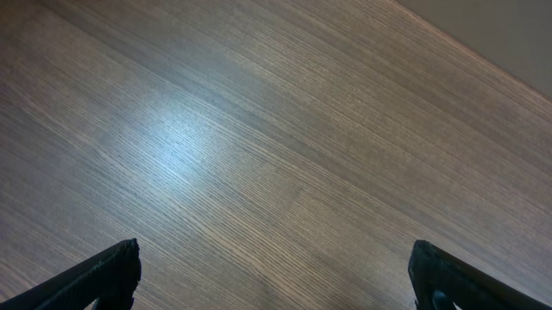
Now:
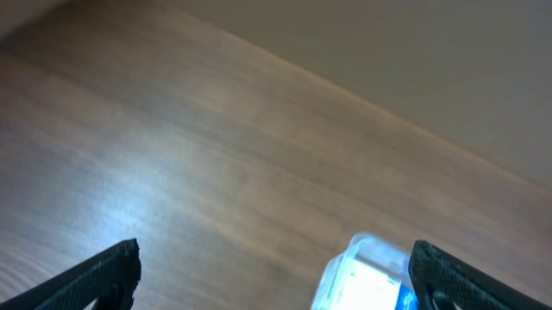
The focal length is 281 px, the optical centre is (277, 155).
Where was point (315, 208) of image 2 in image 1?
[388, 247]
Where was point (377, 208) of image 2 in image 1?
[480, 257]
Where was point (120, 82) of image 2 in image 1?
[136, 26]
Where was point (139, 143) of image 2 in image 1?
[157, 126]
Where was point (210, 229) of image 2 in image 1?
[240, 263]
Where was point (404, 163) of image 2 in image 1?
[540, 186]
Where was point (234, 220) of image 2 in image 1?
[273, 254]
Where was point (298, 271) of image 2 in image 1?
out of view
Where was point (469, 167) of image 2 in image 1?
out of view
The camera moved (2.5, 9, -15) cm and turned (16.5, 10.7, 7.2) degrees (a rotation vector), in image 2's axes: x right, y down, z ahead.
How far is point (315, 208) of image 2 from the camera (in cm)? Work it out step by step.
Match in image 1: (388, 247)
Lens distortion: small
With the camera's turn undone = (388, 247) rotated by (-16.5, -10.7, -7.2) degrees = (358, 326)
Disparity in y = 326 - 208 = 118 px
Pixels from centre = 326 - 155 = 171 px
Depth = (focal length * move down - pixels from centre * move ahead) / disparity = (281 * 9 - 171 * (-15)) / 118 = (2529 - (-2565)) / 118 = 5094 / 118 = 43.2 cm
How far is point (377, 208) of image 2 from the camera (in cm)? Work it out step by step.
Match in image 1: (480, 257)
Lens distortion: small
With the camera's turn undone = (480, 257) rotated by (-16.5, -10.7, -7.2) degrees = (446, 317)
Disparity in y = 317 - 208 = 109 px
Pixels from centre = 317 - 155 = 162 px
Depth = (focal length * move down - pixels from centre * move ahead) / disparity = (281 * 9 - 162 * (-15)) / 109 = (2529 - (-2430)) / 109 = 4959 / 109 = 45.5 cm
